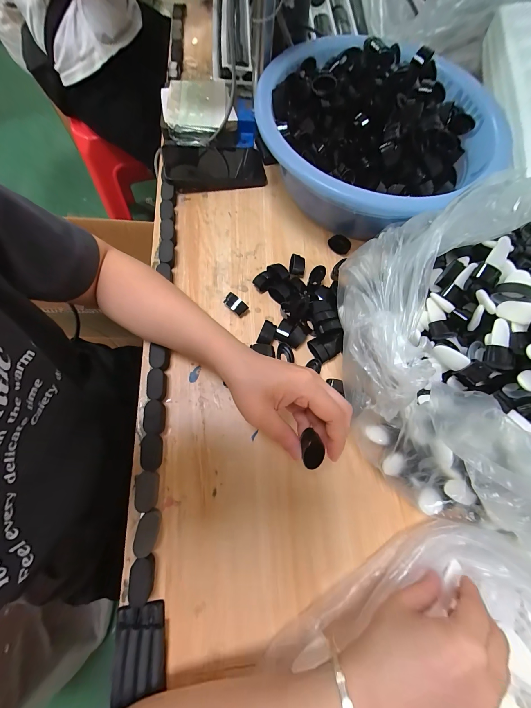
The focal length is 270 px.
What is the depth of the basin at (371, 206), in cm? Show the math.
Endpoints: (259, 133), (511, 133)
True size ≈ 38.7 cm
Size in pixels = 511 − 259 = 252 px
Distance = focal length × true size ÷ size in pixels = 270 × 38.7 ÷ 252 = 41.5 cm
